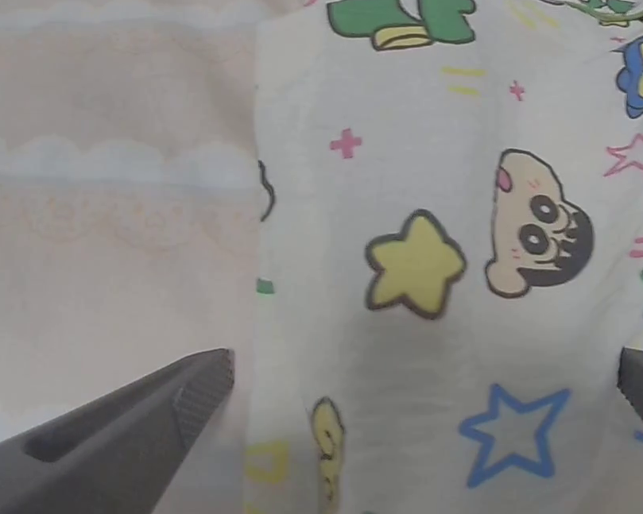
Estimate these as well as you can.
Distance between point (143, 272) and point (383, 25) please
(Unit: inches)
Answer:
4 in.
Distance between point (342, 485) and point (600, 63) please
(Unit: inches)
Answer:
7 in.
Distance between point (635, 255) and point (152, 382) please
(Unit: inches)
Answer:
5 in.
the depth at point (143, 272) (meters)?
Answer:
0.11 m.
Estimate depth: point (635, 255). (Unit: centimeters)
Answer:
10 cm.
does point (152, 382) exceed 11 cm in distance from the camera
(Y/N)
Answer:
N.
